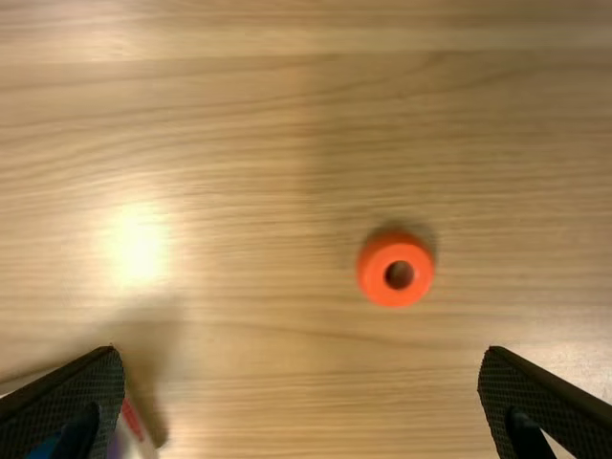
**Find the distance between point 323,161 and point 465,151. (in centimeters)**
7.9 centimeters

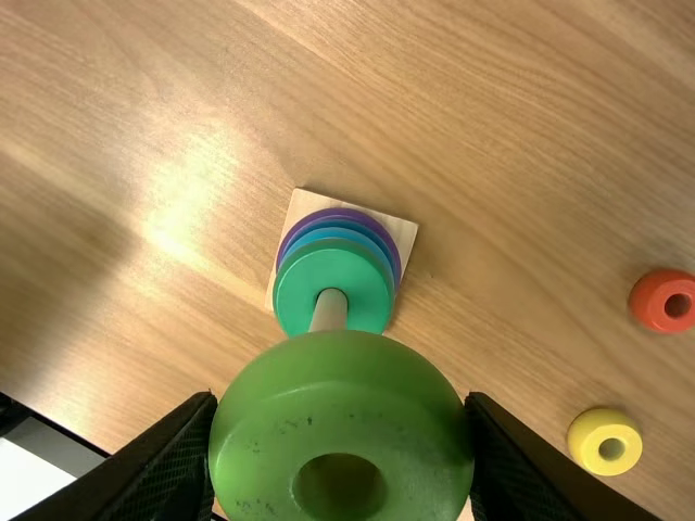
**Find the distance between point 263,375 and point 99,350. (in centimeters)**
29.7 centimeters

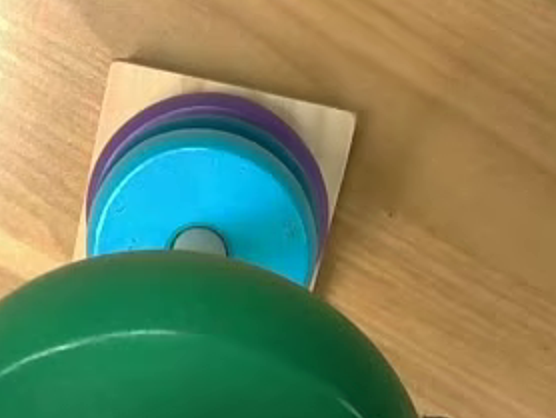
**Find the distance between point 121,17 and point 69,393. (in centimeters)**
21.4 centimeters

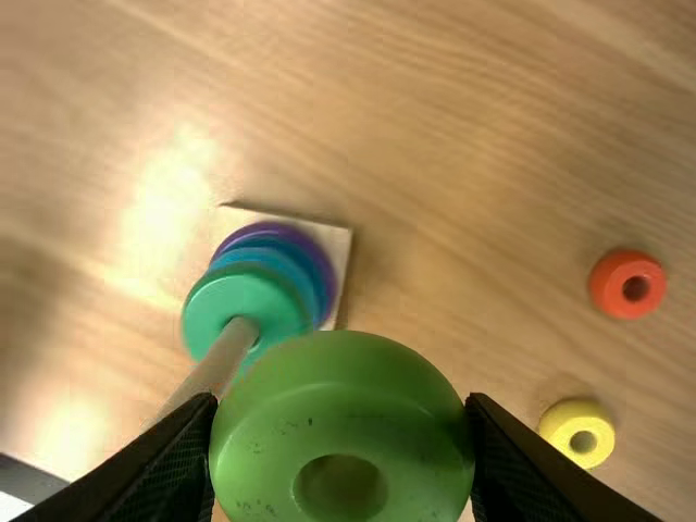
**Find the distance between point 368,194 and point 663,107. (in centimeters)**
18.4 centimeters

